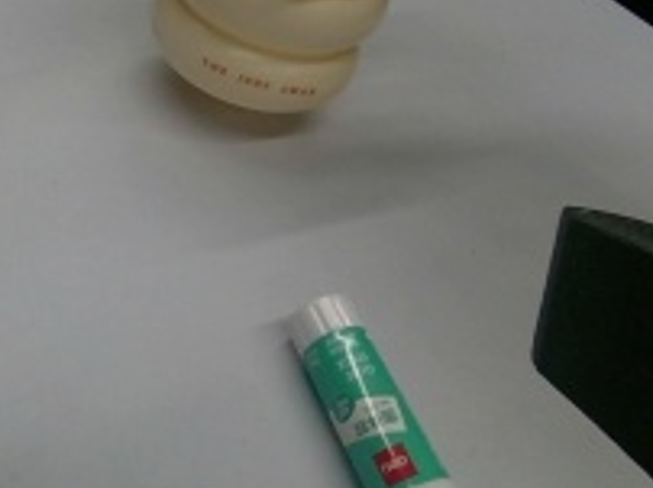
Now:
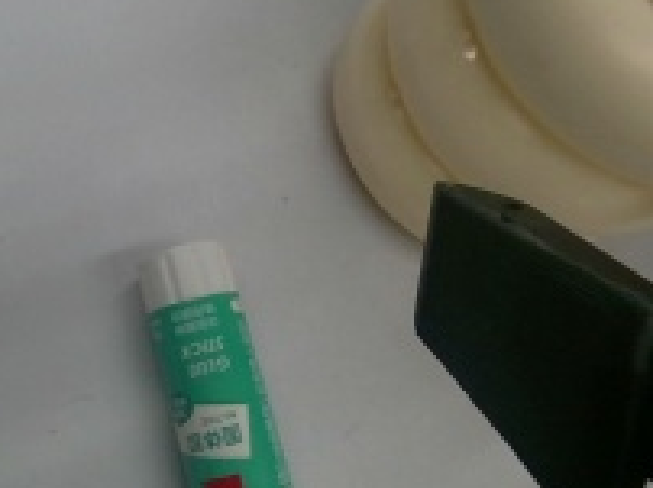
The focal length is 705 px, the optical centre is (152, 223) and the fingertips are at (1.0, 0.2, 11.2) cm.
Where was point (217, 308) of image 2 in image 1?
[356, 333]
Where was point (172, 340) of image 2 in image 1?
[329, 360]
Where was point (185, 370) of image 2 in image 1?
[344, 377]
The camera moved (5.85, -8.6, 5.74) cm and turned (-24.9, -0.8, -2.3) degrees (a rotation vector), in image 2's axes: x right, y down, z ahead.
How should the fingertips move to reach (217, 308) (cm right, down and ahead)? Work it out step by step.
In image 1: (356, 333)
Lens distortion: small
Without the rotation = (356, 333) rotated by (24.9, 0.8, 2.3) degrees = (374, 29)
Disparity in y = 29 - 308 = -279 px
Pixels from centre = 29 - 223 = -194 px
Depth = (focal length × move down - pixels from centre × move ahead) / disparity = (705 × (-8.6) - (-194) × 5.74) / (-279) = (-6063 - (-1113.56)) / (-279) = -4949.44 / (-279) = 17.7 cm
Right of the camera = (x - centre x) × depth / focal length = (217 - 152) × 17.7 / 705 = 1.6 cm
Down from the camera = (y - centre y) × depth / focal length = (308 - 223) × 17.7 / 705 = 2.1 cm
From the fingertips = (right, down, depth) - fingertips = (1.6, 2.1, 17.7) - (1.0, 0.2, 11.2) = (0.6, 1.9, 6.5) cm
If I closed now, would that point be between the fingertips? no
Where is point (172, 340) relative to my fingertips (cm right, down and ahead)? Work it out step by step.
In image 1: (329, 360)
Lens distortion: small
Without the rotation = (329, 360) rotated by (24.9, 0.8, 2.3) degrees = (342, 56)
Disparity in y = 56 - 340 = -284 px
Pixels from centre = 56 - 223 = -167 px
Depth = (focal length × move down - pixels from centre × move ahead) / disparity = (705 × (-8.6) - (-167) × 5.74) / (-284) = (-6063 - (-958.58)) / (-284) = -5104.42 / (-284) = 18.0 cm
Right of the camera = (x - centre x) × depth / focal length = (172 - 152) × 18.0 / 705 = 0.5 cm
Down from the camera = (y - centre y) × depth / focal length = (340 - 223) × 18.0 / 705 = 3.0 cm
From the fingertips = (right, down, depth) - fingertips = (0.5, 3.0, 18.0) - (1.0, 0.2, 11.2) = (-0.5, 2.8, 6.8) cm
If I closed now, would that point be between the fingertips? no
